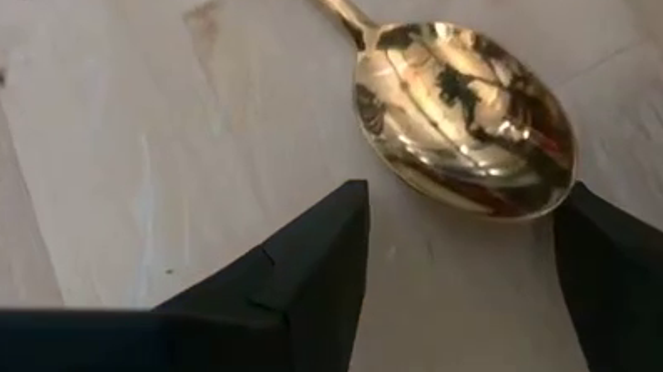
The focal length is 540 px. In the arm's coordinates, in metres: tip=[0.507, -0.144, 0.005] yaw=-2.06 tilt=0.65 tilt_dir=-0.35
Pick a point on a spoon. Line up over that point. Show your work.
Spoon: pixel (463, 144)
Where the gripper would land: (464, 199)
Gap right in the image ≈ 0.001 m
Gap up in the image ≈ 0.007 m
Image right, in the arm's axes = (cos(yaw), sin(yaw)) = (cos(-2.06), sin(-2.06)) = (-0.470, -0.883)
Image up, in the arm's axes = (-sin(yaw), cos(yaw)) = (0.883, -0.470)
Move = gap right * image right + gap up * image up = 0.001 * (-0.470, -0.883) + 0.007 * (0.883, -0.470) = (0.006, -0.004) m
Goal = tip + move = (0.507, -0.144) + (0.006, -0.004) = (0.513, -0.148) m
Distance to move = sqrt(0.006^2 + (-0.004)^2) = 0.007 m
Lined up before the move (within 0.02 m)? 0.007 < 0.02, so yes
